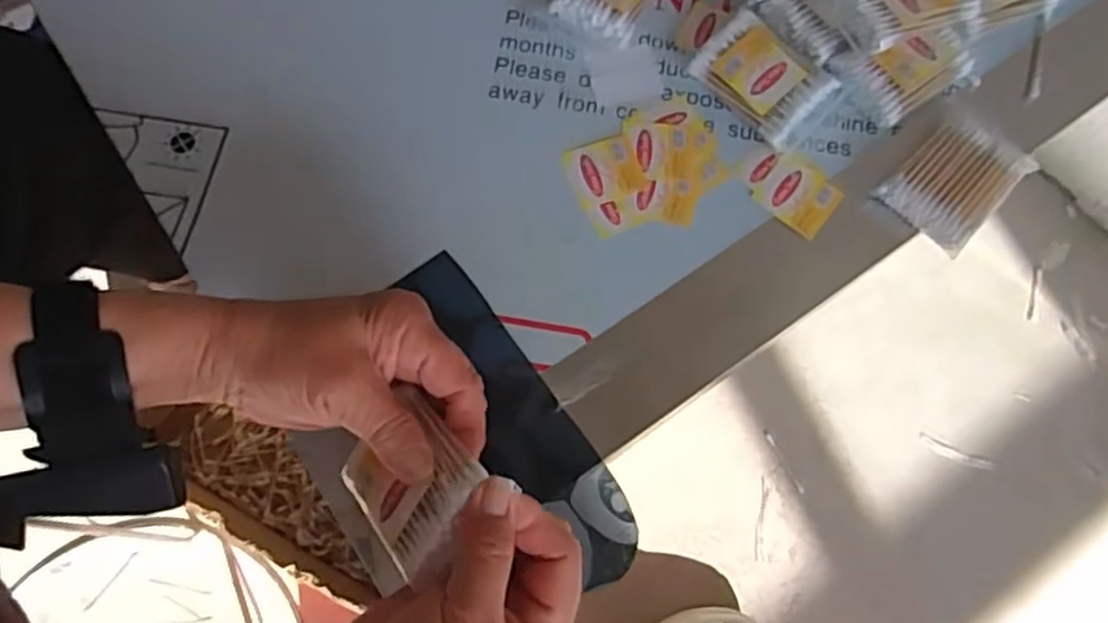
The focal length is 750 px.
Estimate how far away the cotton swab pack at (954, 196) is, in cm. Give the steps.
Edges: (1002, 137), (916, 229)
Physical size ≈ 7.3 cm
Size in the image = √((1002 − 916)² + (229 − 137)²) = 126 px
Depth = focal length × physical size ÷ size in the image = 750 × 7.3 ÷ 126 = 43.5 cm
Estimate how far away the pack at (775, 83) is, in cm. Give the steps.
Edges: (727, 21), (833, 114)
Physical size ≈ 8.6 cm
Size in the image = √((833 − 727)² + (114 − 21)²) = 141 px
Depth = focal length × physical size ÷ size in the image = 750 × 8.6 ÷ 141 = 45.7 cm
